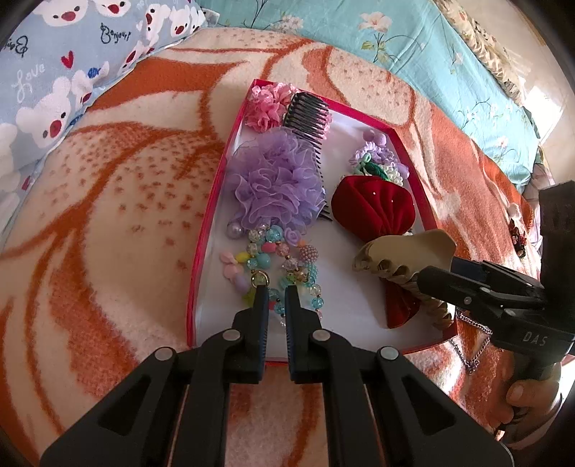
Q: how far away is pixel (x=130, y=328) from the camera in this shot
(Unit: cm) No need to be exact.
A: 10 cm
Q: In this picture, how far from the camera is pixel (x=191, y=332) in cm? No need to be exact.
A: 10 cm
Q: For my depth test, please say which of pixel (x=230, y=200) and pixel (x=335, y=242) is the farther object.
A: pixel (x=335, y=242)
